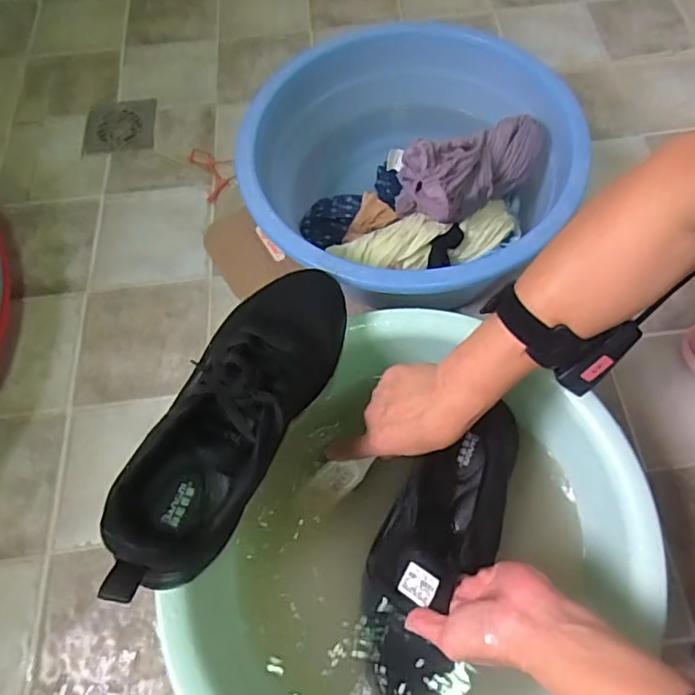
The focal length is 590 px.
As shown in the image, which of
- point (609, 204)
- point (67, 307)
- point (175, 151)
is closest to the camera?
point (609, 204)

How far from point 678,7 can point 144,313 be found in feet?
3.183

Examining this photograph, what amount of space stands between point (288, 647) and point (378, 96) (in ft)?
2.004

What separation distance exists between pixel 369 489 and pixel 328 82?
48.1cm

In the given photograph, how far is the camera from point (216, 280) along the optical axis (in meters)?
0.754

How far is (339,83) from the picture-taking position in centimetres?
70.3

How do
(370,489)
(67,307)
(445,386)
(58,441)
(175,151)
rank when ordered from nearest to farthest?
(445,386) < (370,489) < (58,441) < (67,307) < (175,151)

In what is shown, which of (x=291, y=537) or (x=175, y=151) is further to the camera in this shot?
(x=175, y=151)

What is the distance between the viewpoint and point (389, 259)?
0.621 meters

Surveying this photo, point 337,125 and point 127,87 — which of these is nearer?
point 337,125

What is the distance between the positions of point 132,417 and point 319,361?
0.906 ft

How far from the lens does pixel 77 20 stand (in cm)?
95.5

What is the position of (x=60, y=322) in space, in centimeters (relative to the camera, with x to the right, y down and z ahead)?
(-34.5, -3.6, 75.0)

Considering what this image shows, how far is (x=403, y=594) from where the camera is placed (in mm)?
492

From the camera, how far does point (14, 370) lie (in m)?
0.721

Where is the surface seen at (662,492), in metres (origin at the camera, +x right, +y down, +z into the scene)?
(0.323, 0.145, 0.586)

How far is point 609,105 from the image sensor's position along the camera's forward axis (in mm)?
828

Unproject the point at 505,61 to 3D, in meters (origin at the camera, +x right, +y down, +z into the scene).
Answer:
(0.190, -0.345, 0.662)

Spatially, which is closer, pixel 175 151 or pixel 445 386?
pixel 445 386

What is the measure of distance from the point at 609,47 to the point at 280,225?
69.3 cm

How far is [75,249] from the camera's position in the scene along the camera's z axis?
793 mm

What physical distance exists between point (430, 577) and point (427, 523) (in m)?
0.092

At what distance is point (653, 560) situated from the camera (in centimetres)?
45.3
